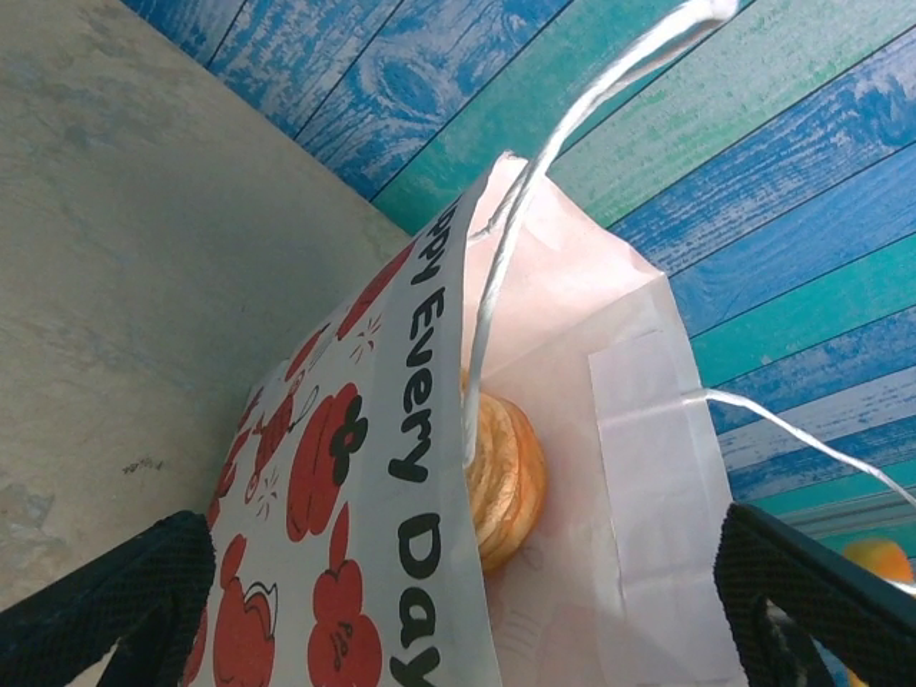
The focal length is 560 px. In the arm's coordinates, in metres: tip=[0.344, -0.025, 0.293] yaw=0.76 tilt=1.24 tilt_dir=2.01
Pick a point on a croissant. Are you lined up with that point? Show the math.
Croissant: pixel (507, 473)
Spot straight below the gripper: (61, 678)
Gap right in the picture ≈ 0.111 m
Gap up in the picture ≈ 0.075 m
Picture right, in the arm's axes = (cos(yaw), sin(yaw)) = (cos(0.76), sin(0.76)) = (0.725, 0.689)
Picture up, in the arm's axes = (-sin(yaw), cos(yaw)) = (-0.689, 0.725)
Move = gap right * picture right + gap up * picture up = 0.111 * (0.725, 0.689) + 0.075 * (-0.689, 0.725) = (0.029, 0.131) m
Target = tip + move = (0.344, -0.025) + (0.029, 0.131) = (0.373, 0.106) m
Distance to move = sqrt(0.029^2 + 0.131^2) = 0.134 m
Lined up (within 0.02 m)? 0.134 >= 0.02, so no
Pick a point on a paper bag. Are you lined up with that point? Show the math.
Paper bag: pixel (348, 586)
Spot straight below the gripper: (61, 678)
Gap right in the picture ≈ 0.022 m
Gap up in the picture ≈ 0.009 m
Picture right, in the arm's axes = (cos(yaw), sin(yaw)) = (cos(0.76), sin(0.76)) = (0.725, 0.689)
Picture up, in the arm's axes = (-sin(yaw), cos(yaw)) = (-0.689, 0.725)
Move = gap right * picture right + gap up * picture up = 0.022 * (0.725, 0.689) + 0.009 * (-0.689, 0.725) = (0.010, 0.022) m
Target = tip + move = (0.344, -0.025) + (0.010, 0.022) = (0.354, -0.003) m
Distance to move = sqrt(0.010^2 + 0.022^2) = 0.024 m
Lined up (within 0.02 m)? 0.024 >= 0.02, so no
